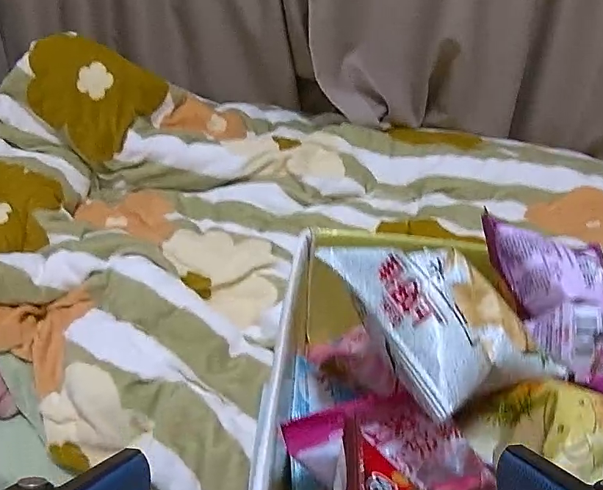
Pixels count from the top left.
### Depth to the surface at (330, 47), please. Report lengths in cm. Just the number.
121.9

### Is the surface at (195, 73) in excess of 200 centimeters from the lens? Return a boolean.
false

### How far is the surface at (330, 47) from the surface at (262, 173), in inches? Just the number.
15.3

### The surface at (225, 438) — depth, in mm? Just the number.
563

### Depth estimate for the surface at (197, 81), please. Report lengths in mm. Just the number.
1439

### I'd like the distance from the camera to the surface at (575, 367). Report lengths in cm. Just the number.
27.9

